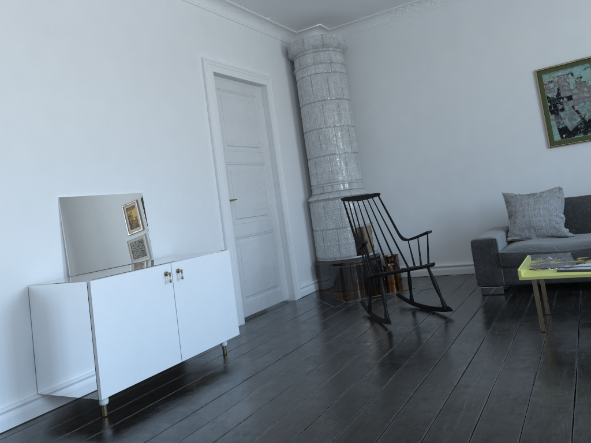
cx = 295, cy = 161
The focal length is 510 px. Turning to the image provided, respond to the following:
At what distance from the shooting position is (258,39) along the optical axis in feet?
18.6

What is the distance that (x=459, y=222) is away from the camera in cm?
560

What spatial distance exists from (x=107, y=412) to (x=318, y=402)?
1.16 m

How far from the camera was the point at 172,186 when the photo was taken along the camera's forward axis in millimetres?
4129

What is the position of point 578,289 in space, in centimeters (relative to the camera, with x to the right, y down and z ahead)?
(228, 104, 411)

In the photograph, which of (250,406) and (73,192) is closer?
(250,406)

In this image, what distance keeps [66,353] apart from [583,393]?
2.57 m

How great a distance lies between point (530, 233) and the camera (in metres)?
4.59

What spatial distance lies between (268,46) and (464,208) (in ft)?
9.36

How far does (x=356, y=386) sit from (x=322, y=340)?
3.32ft

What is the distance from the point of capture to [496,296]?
4.27 metres

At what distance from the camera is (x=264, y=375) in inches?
120

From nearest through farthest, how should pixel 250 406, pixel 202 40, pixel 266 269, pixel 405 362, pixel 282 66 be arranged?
pixel 250 406
pixel 405 362
pixel 202 40
pixel 266 269
pixel 282 66

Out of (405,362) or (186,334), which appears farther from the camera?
(186,334)

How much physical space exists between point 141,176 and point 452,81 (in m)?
3.57

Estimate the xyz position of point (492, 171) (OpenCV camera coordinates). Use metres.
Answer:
(2.10, 0.11, 5.44)

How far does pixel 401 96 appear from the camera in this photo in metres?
5.95

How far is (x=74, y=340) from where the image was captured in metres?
2.75

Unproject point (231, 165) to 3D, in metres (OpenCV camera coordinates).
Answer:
(-0.62, 0.04, 4.96)

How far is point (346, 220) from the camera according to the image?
560 cm

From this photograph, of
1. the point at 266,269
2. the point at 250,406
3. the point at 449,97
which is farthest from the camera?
the point at 449,97

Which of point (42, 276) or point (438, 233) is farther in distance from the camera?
point (438, 233)

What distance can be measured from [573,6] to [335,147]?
2798mm
